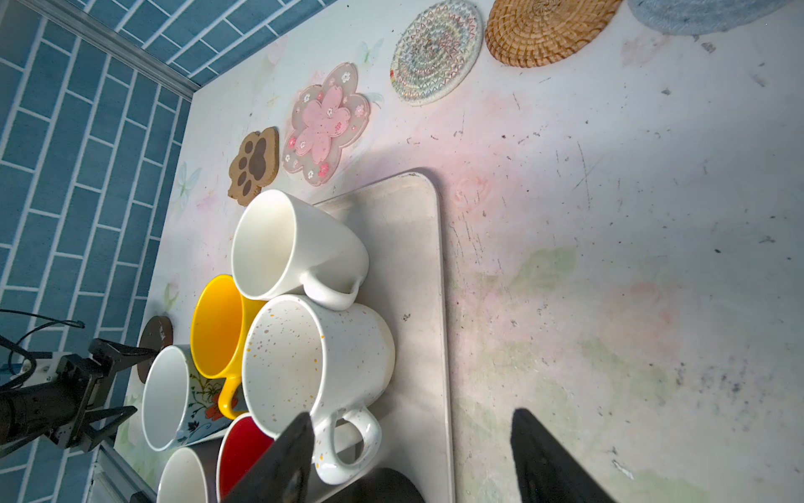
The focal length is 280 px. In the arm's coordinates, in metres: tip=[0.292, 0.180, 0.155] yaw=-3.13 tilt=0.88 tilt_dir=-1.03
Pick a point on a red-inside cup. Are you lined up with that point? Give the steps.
Red-inside cup: pixel (244, 446)
Going straight down, the gripper lands at: (505, 380)
Error right in the image ≈ -0.209 m
Error up in the image ≈ -0.055 m
Image right, in the arm's axes = (cos(yaw), sin(yaw)) = (cos(-3.13), sin(-3.13)) = (-1.000, -0.012)
Image up, in the arm's axes = (-sin(yaw), cos(yaw)) = (0.012, -1.000)
Move = error right * image right + error up * image up = -0.209 * (-1.000, -0.012) + (-0.055) * (0.012, -1.000) = (0.208, 0.058) m
Goal = tip + move = (0.292, 0.180) + (0.208, 0.058) = (0.500, 0.238) m
Distance to move = sqrt(0.208^2 + 0.058^2) = 0.216 m
Lined up (within 0.02 m)? 0.216 >= 0.02, so no
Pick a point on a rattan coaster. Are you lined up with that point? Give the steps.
Rattan coaster: pixel (537, 32)
Going straight down, the gripper lands at: (505, 380)
Error right in the image ≈ 0.054 m
Error up in the image ≈ 0.266 m
Image right, in the arm's axes = (cos(yaw), sin(yaw)) = (cos(-3.13), sin(-3.13)) = (-1.000, -0.012)
Image up, in the arm's axes = (-sin(yaw), cos(yaw)) = (0.012, -1.000)
Move = error right * image right + error up * image up = 0.054 * (-1.000, -0.012) + 0.266 * (0.012, -1.000) = (-0.051, -0.267) m
Goal = tip + move = (0.292, 0.180) + (-0.051, -0.267) = (0.241, -0.087) m
Distance to move = sqrt((-0.051)^2 + (-0.267)^2) = 0.272 m
Lined up (within 0.02 m)? 0.272 >= 0.02, so no
